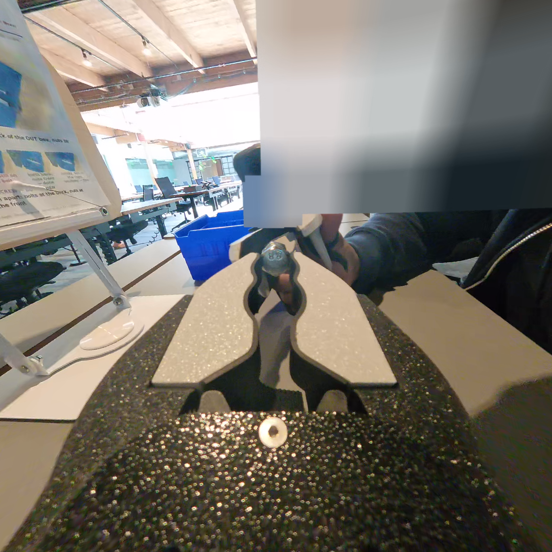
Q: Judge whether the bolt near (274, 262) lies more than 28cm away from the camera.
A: no
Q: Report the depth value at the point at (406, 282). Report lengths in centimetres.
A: 36.1cm
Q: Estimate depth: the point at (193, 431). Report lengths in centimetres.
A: 4.9cm
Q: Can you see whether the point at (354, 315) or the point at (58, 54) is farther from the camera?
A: the point at (58, 54)
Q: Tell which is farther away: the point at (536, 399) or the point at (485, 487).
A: the point at (536, 399)
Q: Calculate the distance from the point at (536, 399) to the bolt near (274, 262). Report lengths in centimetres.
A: 23.2cm
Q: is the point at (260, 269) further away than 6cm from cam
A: yes
